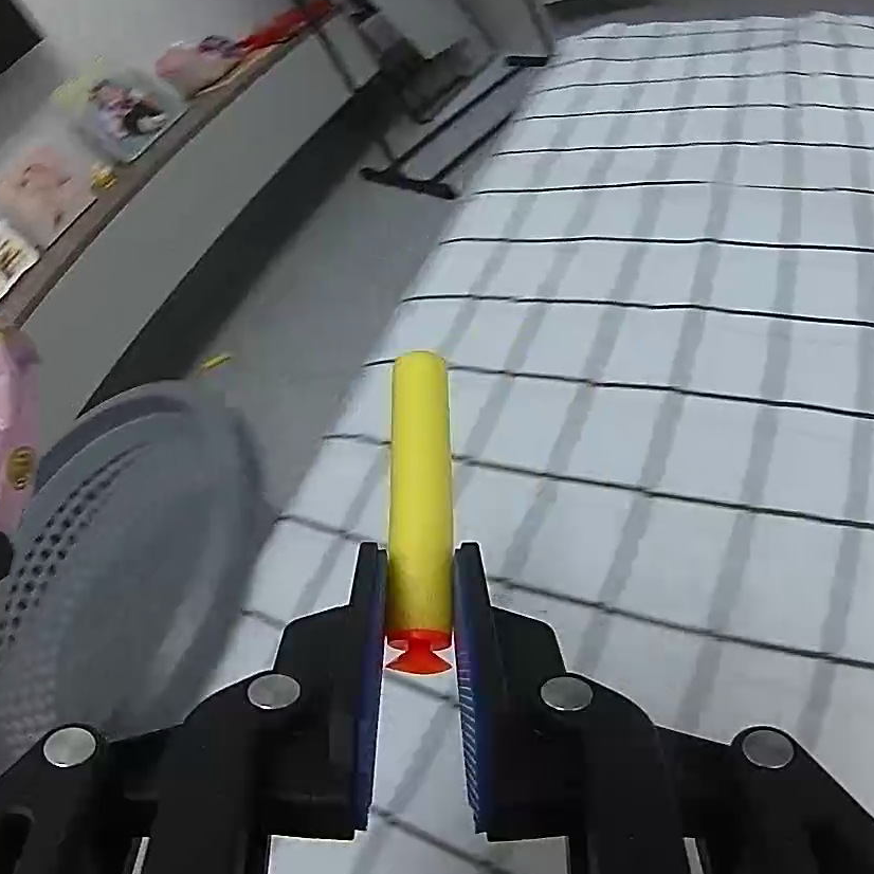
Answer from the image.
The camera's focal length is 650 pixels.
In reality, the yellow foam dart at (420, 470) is 0.013 metres wide.
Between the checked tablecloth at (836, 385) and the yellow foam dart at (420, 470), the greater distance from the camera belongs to the checked tablecloth.
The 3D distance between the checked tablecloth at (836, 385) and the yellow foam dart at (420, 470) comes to 0.182 metres.
